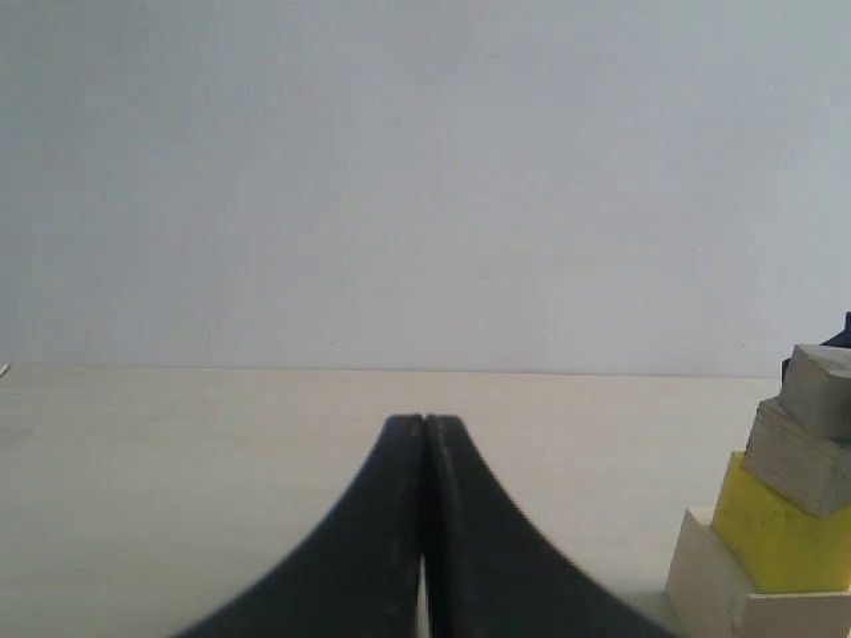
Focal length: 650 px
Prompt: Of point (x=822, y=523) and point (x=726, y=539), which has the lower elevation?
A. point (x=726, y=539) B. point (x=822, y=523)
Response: A

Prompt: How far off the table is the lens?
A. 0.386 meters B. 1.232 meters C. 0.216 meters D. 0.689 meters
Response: A

